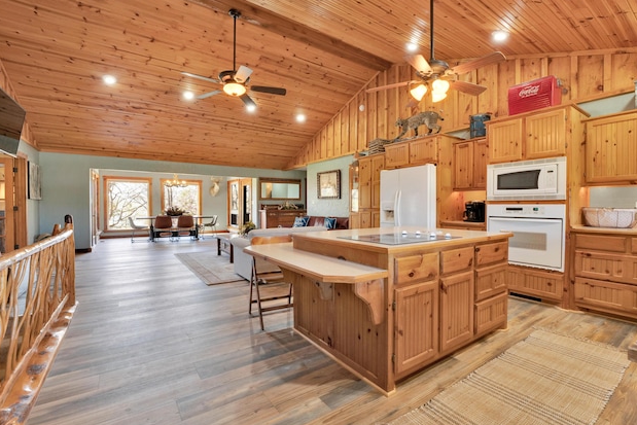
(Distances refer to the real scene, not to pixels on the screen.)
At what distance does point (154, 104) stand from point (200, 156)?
239 centimetres

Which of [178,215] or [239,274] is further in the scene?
[178,215]

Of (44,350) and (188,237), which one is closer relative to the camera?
(44,350)

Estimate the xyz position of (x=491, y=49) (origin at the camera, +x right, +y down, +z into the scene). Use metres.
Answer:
(2.49, -2.34, 4.37)

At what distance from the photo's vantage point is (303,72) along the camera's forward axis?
626 centimetres

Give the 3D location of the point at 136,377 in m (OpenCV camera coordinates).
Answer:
(-1.25, 1.13, 2.10)

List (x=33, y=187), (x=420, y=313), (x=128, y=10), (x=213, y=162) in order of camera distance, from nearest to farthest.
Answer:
(x=420, y=313) < (x=128, y=10) < (x=33, y=187) < (x=213, y=162)

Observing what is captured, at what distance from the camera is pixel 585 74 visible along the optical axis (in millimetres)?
3765

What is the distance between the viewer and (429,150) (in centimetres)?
467

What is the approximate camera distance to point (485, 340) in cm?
263

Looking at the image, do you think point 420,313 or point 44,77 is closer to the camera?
point 420,313

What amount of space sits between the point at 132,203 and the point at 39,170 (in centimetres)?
451

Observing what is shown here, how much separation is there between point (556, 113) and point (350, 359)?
11.1 feet

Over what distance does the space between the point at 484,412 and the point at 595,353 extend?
138 centimetres

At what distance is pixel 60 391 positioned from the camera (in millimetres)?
1923

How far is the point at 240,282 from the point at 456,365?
3231 mm

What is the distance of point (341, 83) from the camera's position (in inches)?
274

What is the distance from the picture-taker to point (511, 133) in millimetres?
3723

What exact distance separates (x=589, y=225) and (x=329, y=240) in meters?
3.11

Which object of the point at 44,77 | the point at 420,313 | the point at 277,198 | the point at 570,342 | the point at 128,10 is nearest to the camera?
the point at 420,313

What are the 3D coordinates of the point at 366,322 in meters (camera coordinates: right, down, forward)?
(0.32, 0.73, 2.02)

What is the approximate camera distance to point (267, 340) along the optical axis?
2.67m

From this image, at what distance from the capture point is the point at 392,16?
13.1ft
